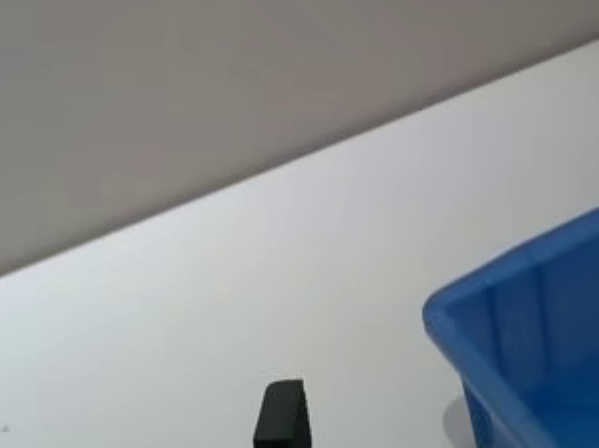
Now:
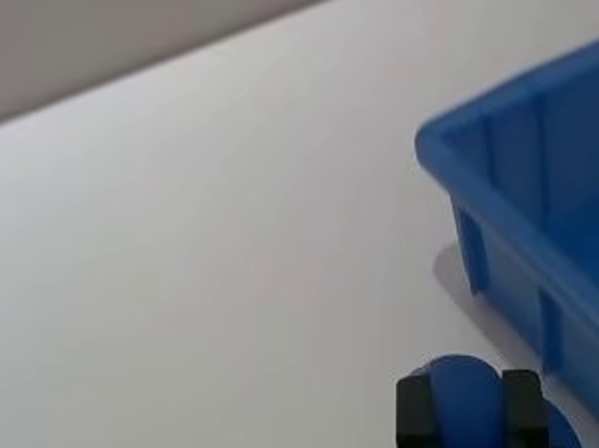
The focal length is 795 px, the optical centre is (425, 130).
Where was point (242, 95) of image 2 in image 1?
[270, 234]
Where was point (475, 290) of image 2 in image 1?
[480, 446]
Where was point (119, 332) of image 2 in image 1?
out of view
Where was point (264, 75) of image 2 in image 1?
[291, 214]
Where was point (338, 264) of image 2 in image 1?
[353, 413]
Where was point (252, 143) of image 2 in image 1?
[277, 284]
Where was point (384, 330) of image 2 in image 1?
out of view
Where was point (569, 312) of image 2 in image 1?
out of view
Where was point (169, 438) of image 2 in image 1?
out of view
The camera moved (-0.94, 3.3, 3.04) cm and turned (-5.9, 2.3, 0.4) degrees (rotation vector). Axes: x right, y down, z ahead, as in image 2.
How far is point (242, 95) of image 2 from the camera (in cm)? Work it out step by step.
Match in image 1: (270, 234)
Lens distortion: small
Without the rotation = (270, 234) rotated by (5.9, -2.3, -0.4) degrees = (238, 153)
Disparity in y = 153 − 95 = 58 px
Pixels from centre = 153 − 130 = 23 px
Depth = (focal length × move down − pixels from centre × move ahead) ÷ disparity = (795 × 3.3 − 23 × 3.04) ÷ 58 = (2623.5 − 69.92) ÷ 58 = 2553.58 ÷ 58 = 44.0 cm
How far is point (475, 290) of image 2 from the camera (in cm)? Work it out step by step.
Match in image 1: (480, 446)
Lens distortion: small
Without the rotation = (480, 446) rotated by (5.9, -2.3, -0.4) degrees = (448, 354)
Disparity in y = 354 − 290 = 64 px
Pixels from centre = 354 − 130 = 224 px
Depth = (focal length × move down − pixels from centre × move ahead) ÷ disparity = (795 × 3.3 − 224 × 3.04) ÷ 64 = (2623.5 − 680.96) ÷ 64 = 1942.54 ÷ 64 = 30.4 cm
